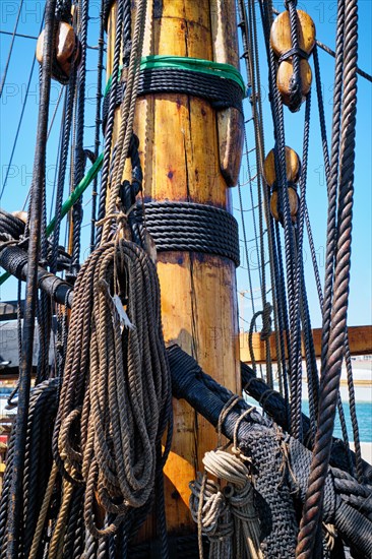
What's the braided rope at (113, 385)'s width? Roughly 0.31 m.
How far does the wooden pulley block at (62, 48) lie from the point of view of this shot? Roughly 3.03 m.
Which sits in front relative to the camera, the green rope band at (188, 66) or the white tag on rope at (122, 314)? The white tag on rope.
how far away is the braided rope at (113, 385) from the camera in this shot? Roughly 2.12 m.
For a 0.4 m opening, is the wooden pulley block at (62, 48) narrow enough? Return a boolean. True
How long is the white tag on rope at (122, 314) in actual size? Roughly 0.11 m.
